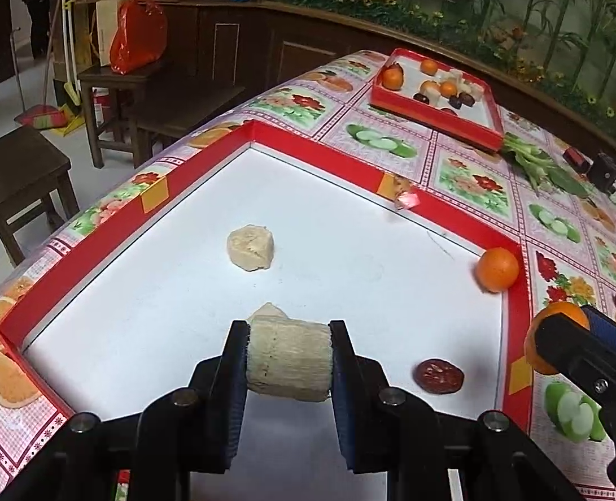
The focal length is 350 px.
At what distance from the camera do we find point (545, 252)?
0.285 metres

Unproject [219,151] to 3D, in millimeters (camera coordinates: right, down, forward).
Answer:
(-65, -73, 247)

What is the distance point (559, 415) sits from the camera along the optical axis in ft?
0.557

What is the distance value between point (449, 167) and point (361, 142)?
0.102 meters

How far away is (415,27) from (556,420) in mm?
1275

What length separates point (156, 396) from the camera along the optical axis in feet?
0.453

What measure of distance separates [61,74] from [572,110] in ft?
8.052

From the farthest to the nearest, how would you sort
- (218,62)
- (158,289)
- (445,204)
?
(218,62)
(445,204)
(158,289)

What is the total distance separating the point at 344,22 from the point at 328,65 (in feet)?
2.430

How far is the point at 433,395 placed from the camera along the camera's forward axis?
16.7 cm

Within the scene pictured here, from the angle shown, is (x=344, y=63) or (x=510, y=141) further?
(x=344, y=63)

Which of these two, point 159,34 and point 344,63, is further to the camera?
point 159,34

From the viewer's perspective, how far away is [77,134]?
145.1 cm

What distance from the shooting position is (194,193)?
0.234 m

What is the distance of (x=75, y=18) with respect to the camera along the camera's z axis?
1.154 m

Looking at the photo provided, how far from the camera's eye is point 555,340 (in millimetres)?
96

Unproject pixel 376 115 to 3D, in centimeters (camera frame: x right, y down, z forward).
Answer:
(8.7, -16.9, 41.0)

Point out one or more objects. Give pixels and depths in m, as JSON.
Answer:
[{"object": "dark red date", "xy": [440, 374], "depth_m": 0.161}]
